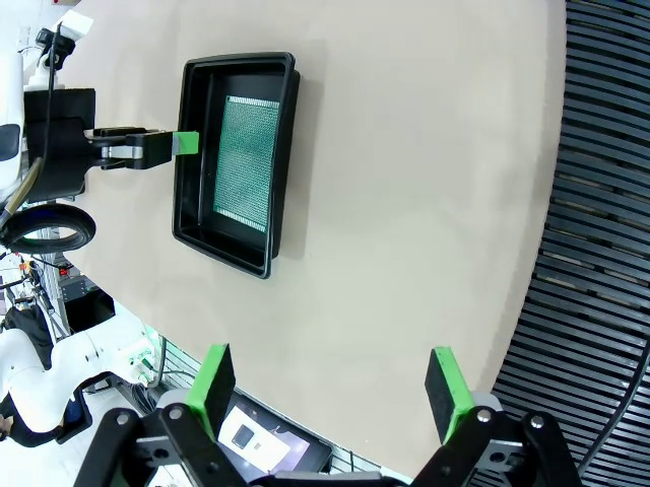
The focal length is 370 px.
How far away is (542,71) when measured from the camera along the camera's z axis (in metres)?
0.18

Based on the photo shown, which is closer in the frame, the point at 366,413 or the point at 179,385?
the point at 366,413

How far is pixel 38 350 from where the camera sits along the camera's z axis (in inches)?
55.45

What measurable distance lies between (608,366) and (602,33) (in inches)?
8.19

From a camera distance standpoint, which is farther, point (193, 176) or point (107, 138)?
point (193, 176)

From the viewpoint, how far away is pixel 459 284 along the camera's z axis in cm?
25.0

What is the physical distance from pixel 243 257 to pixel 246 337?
0.11 m

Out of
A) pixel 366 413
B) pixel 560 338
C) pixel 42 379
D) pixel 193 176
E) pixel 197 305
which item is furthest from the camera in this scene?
pixel 42 379

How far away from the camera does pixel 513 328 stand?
0.765ft

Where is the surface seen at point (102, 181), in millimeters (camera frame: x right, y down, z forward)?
(-373, -121, 523)

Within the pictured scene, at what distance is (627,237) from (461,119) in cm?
13.3

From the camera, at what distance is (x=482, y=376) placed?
25.3 cm

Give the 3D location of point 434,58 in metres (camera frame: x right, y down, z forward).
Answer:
(0.076, -0.135, 0.219)

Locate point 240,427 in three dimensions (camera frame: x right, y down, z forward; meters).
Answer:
(-0.156, 0.325, 0.610)

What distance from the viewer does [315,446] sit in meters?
0.56

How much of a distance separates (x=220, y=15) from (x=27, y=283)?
2.11m

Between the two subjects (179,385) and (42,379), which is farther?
(179,385)

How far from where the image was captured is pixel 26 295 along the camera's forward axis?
5.254ft

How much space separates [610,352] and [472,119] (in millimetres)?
182

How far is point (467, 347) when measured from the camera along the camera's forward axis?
0.839ft

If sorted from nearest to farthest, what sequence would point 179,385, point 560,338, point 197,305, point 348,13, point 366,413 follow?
point 560,338 < point 348,13 < point 366,413 < point 197,305 < point 179,385

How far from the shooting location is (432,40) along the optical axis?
0.21 metres

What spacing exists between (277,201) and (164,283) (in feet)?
0.86
